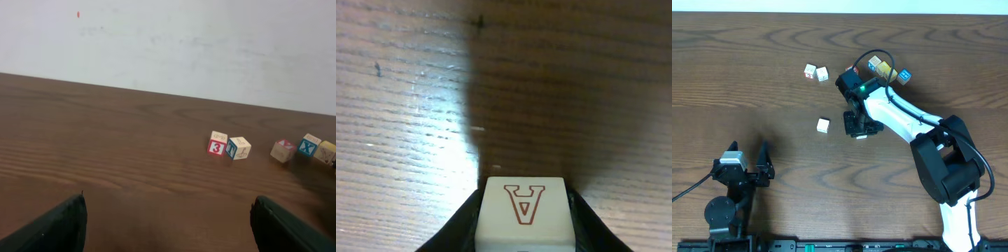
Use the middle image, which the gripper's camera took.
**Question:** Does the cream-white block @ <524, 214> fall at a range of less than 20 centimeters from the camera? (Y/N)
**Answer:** Y

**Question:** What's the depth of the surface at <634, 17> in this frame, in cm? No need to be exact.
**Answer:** Maybe 6 centimeters.

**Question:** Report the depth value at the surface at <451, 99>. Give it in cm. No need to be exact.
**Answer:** Its depth is about 8 centimeters.

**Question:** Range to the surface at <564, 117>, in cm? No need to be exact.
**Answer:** It's 8 centimeters away.

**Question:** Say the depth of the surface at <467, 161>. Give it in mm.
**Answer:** Looks like 92 millimeters.

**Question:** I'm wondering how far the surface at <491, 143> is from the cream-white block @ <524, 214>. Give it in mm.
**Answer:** That's roughly 28 millimeters.

